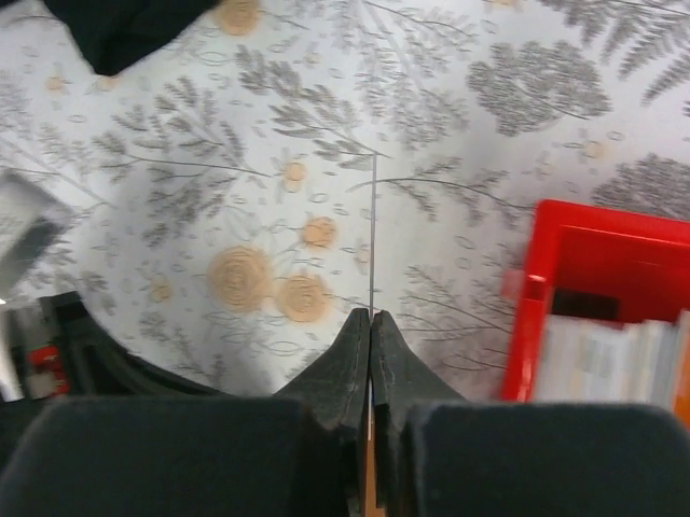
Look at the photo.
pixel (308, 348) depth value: 11in
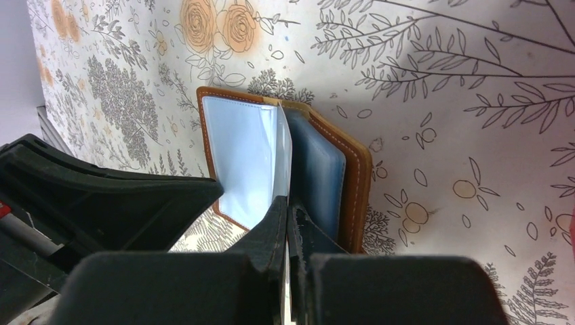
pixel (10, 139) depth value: 22in
